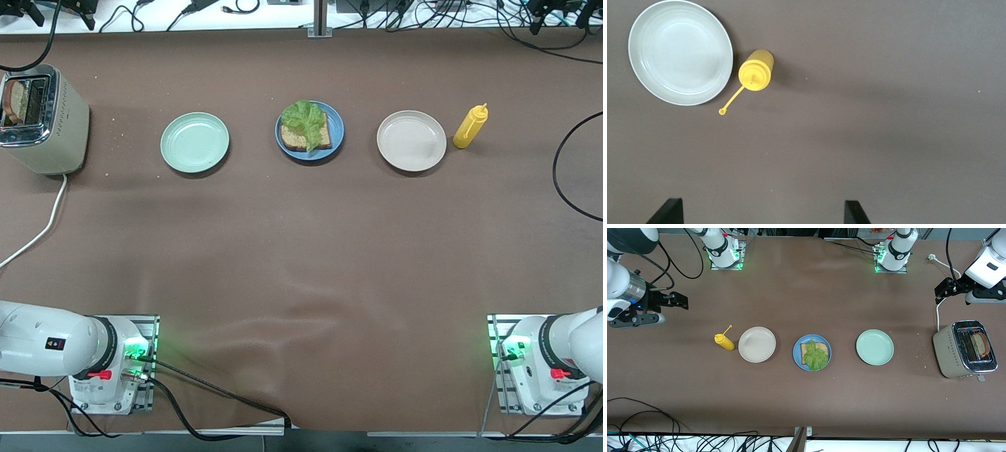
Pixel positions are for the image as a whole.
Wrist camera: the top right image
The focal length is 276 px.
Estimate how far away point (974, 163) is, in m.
0.61
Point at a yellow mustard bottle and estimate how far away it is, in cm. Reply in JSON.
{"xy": [756, 70], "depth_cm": 39.5}
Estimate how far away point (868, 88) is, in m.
0.56
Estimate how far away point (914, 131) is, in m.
0.58
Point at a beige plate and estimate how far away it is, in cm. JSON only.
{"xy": [679, 52], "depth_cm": 53.5}
